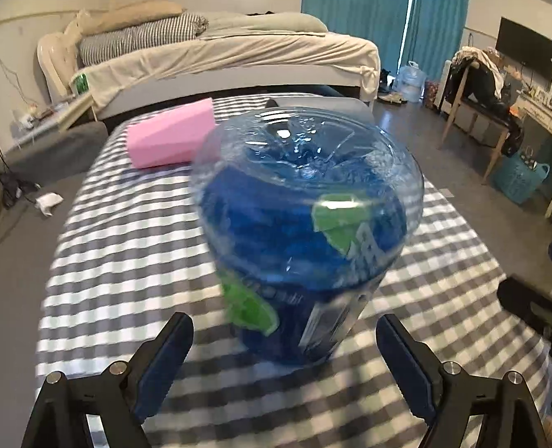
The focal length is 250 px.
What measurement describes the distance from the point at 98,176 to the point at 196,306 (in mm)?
227

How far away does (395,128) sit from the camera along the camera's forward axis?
5.360 feet

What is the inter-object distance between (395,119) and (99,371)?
2.199 m

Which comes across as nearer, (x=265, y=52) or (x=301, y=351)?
(x=301, y=351)

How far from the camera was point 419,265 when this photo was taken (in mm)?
168

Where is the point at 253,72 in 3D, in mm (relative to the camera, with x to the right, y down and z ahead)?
(-135, -893, 1296)

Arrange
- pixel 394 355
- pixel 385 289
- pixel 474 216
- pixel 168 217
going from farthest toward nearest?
pixel 474 216 → pixel 168 217 → pixel 385 289 → pixel 394 355

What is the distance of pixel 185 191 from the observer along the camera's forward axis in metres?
0.225

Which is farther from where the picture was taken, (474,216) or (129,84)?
(129,84)

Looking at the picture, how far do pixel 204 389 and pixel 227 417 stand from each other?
20 mm

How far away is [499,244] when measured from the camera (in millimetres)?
866

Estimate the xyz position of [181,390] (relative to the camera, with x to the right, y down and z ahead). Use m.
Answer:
(-0.052, 0.087, 0.107)

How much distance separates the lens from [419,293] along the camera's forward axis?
0.151 m

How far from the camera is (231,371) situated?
0.386 feet

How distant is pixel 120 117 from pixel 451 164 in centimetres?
216.4

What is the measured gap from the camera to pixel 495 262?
0.550ft

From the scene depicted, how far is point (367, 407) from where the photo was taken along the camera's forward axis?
0.101m

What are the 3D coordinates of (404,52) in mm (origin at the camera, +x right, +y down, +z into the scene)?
(1795, -2534, 2685)

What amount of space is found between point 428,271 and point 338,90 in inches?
81.67

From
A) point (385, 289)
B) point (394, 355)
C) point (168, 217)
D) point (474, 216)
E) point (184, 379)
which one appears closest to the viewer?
point (394, 355)

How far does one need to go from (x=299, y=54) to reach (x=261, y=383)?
160.8 centimetres

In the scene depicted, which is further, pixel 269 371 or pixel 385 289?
pixel 385 289

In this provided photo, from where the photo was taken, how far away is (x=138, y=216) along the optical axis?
199mm
